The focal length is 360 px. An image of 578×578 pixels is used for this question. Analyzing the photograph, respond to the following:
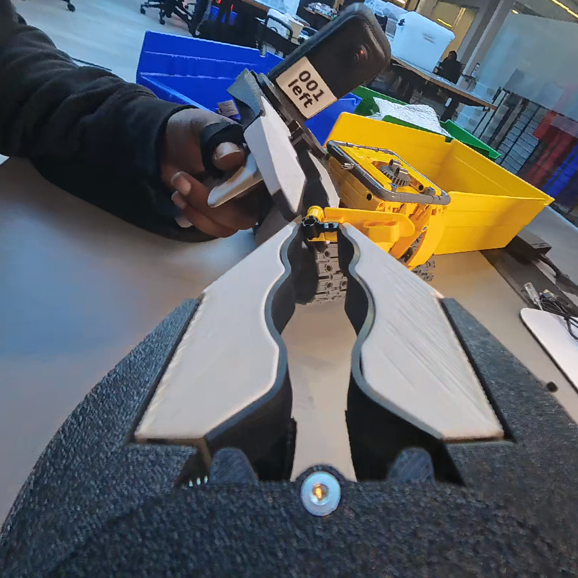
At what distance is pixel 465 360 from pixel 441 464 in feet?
0.076

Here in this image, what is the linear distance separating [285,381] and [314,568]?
36 mm

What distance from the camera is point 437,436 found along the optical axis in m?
0.063

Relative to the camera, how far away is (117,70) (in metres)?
2.662

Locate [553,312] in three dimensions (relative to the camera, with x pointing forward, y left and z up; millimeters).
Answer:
(431, -347, -30)

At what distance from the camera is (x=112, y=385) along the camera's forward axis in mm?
77

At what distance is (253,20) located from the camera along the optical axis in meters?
2.421

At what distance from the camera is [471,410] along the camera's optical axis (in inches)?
2.59

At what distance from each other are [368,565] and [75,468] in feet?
0.157

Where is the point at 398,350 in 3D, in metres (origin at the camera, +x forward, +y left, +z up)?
(0.078, -0.025, -0.013)

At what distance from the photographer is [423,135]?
56.8cm

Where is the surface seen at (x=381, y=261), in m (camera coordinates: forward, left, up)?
(0.107, -0.030, 0.009)

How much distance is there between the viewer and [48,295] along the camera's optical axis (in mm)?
248

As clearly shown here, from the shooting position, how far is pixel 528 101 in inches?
174.98

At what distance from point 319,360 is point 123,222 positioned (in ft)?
0.677

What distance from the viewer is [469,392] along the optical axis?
0.068 m
